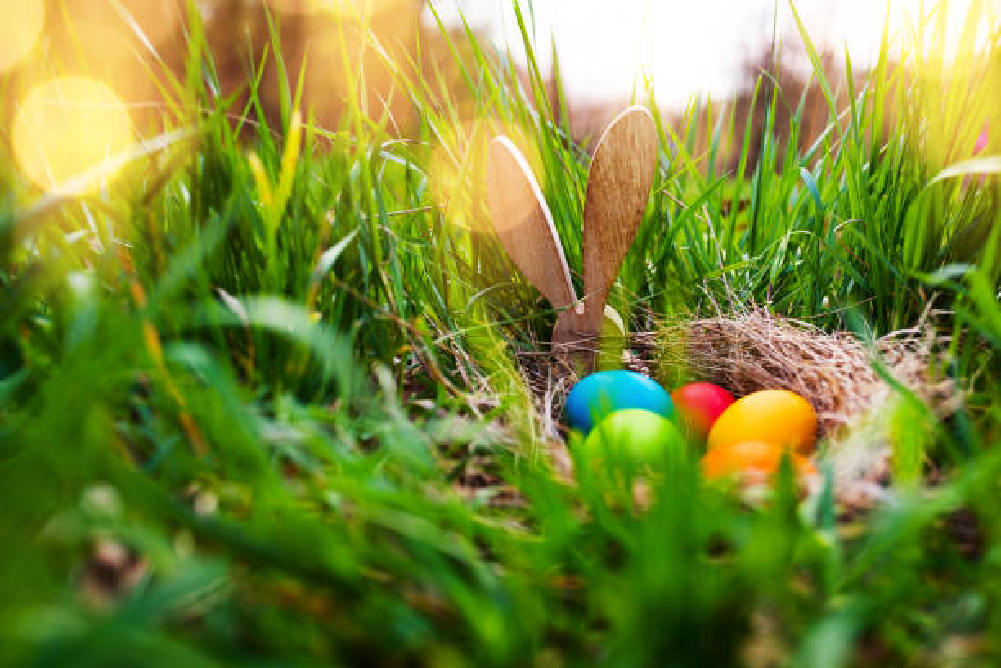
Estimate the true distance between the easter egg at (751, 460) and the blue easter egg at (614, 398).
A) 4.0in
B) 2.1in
A
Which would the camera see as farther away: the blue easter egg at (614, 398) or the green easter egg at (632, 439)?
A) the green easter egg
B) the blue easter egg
B
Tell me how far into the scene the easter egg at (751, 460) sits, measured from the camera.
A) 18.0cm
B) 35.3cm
B
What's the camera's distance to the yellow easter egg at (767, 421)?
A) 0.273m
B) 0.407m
B
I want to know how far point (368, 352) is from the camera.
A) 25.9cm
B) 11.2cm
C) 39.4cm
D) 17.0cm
C
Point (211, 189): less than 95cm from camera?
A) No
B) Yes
B
